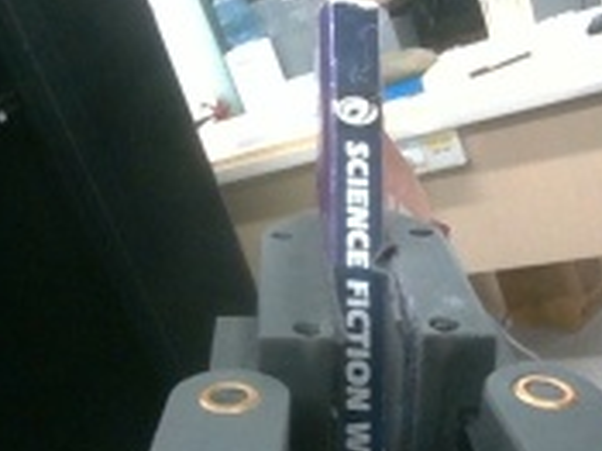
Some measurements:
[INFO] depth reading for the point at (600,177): 1.48 m
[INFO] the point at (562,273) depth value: 1.93 m
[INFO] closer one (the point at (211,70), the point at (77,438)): the point at (77,438)
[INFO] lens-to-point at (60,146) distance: 1.44 m
